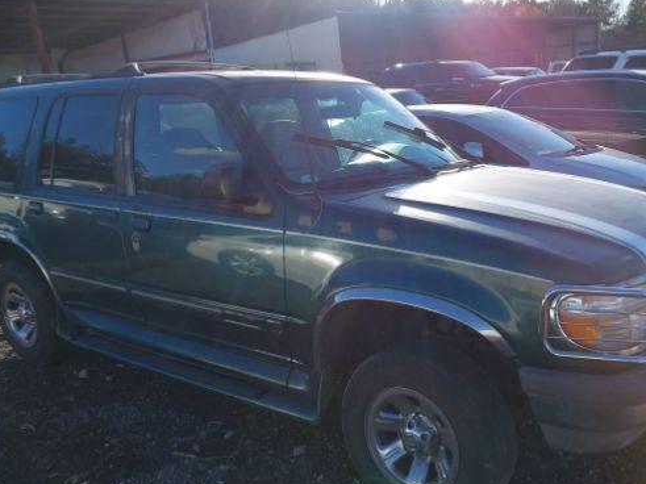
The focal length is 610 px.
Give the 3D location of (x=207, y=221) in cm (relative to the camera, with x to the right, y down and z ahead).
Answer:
(-59, -10, 312)

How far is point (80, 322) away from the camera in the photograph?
4119 millimetres

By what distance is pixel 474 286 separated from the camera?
2.34 meters

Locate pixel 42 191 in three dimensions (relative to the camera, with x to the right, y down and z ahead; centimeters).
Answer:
(-184, -33, 409)

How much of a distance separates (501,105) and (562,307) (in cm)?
732

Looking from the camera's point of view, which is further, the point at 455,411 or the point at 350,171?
the point at 350,171

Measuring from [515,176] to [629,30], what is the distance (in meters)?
72.1

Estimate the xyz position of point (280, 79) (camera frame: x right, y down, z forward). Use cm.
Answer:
(-24, -92, 346)

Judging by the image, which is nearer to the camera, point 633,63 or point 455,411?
point 455,411

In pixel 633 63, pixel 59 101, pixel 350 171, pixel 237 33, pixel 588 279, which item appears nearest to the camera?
pixel 588 279

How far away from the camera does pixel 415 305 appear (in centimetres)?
242

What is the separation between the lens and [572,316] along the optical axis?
7.20 feet

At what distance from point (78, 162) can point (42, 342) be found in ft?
4.66

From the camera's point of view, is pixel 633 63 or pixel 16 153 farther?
pixel 633 63

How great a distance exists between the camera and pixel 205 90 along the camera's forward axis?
322cm

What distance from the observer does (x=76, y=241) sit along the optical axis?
12.8ft

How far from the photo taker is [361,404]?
2.72 meters

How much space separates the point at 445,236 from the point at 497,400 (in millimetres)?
691

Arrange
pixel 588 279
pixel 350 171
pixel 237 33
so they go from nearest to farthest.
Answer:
pixel 588 279 → pixel 350 171 → pixel 237 33

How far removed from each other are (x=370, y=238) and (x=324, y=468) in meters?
1.31

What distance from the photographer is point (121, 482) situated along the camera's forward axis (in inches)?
124

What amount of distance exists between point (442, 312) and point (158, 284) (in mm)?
1787

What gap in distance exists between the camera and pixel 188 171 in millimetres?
3279
